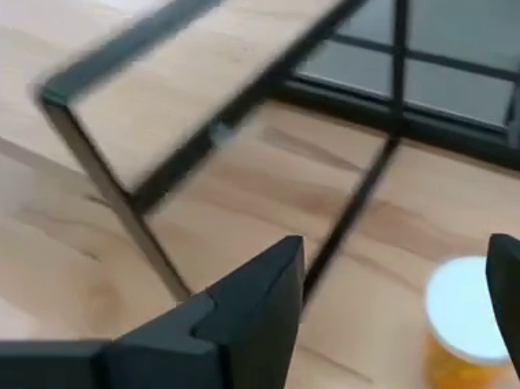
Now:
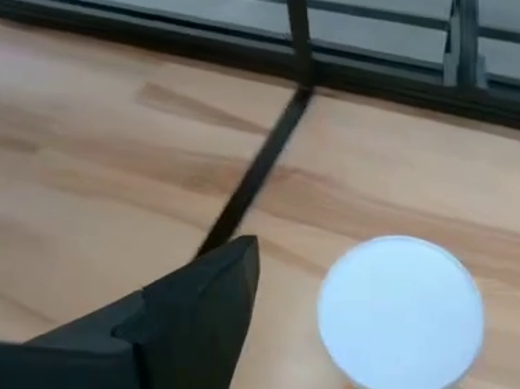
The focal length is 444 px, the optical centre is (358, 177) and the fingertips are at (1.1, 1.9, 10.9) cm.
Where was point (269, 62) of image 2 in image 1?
[366, 115]
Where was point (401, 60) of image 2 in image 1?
[474, 123]
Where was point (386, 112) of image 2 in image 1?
[458, 163]
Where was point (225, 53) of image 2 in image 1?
[331, 107]
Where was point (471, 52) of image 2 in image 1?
out of view
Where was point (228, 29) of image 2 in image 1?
[337, 88]
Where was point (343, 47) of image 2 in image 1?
[428, 109]
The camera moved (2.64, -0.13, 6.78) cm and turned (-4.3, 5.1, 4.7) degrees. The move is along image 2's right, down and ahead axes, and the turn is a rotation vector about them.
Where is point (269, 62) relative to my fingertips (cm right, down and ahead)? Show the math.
Match in image 1: (366, 115)
Lens distortion: small
Corrected for the turn = (366, 115) rotated by (4.3, -5.1, -4.7) degrees = (320, 82)
Shift in x = 320 - 269 = 51 px
Pixels from centre = 320 - 358 = -38 px
Depth = (focal length × move right - pixels from centre × move ahead) / shift = (444 × 2.64 - (-38) × 6.78) / 51 = (1172.16 - (-257.64)) / 51 = 1429.8 / 51 = 28.0 cm
Right of the camera = (x - centre x) × depth / focal length = (269 - 358) × 28.0 / 444 = -5.6 cm
Down from the camera = (y - centre y) × depth / focal length = (62 - 177) × 28.0 / 444 = -7.3 cm
From the fingertips = (right, down, depth) - fingertips = (-5.6, -7.3, 28.0) - (1.1, 1.9, 10.9) = (-6.7, -9.2, 17.1) cm
Between the fingers? no
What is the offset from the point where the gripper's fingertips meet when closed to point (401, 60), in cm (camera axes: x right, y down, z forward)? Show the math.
Match in image 1: (474, 123)
Lens distortion: small
Corrected for the turn = (474, 123) rotated by (4.3, -5.1, -4.7) degrees = (428, 82)
Shift in x = 428 - 401 = 27 px
Pixels from centre = 428 - 358 = 70 px
Depth = (focal length × move right - pixels from centre × move ahead) / shift = (444 × 2.64 - 70 × 6.78) / 27 = (1172.16 - 474.6) / 27 = 697.56 / 27 = 25.8 cm
Right of the camera = (x - centre x) × depth / focal length = (401 - 358) × 25.8 / 444 = 2.5 cm
Down from the camera = (y - centre y) × depth / focal length = (60 - 177) × 25.8 / 444 = -6.8 cm
From the fingertips = (right, down, depth) - fingertips = (2.5, -6.8, 25.8) - (1.1, 1.9, 10.9) = (1.4, -8.7, 14.9) cm
Between the fingers? no
